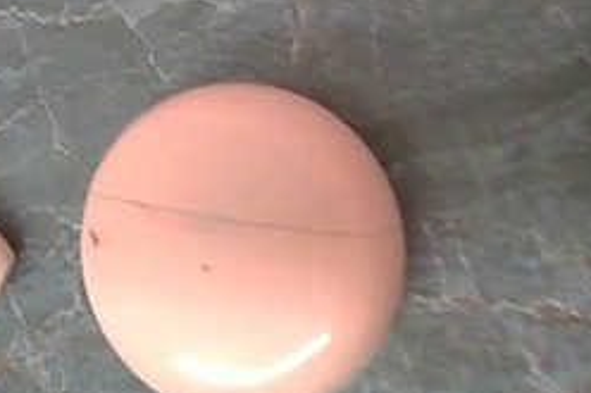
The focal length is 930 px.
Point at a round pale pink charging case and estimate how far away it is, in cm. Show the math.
Pixel: (241, 232)
Opposite edges: (82, 251), (403, 251)
Span in the image = 403 - 82 = 321 px
True span ≈ 4.7 cm
Depth = focal length × true span / span in the image = 930 × 4.7 / 321 = 13.6 cm
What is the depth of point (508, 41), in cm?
13.6
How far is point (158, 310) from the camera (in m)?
0.132
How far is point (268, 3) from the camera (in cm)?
14.7
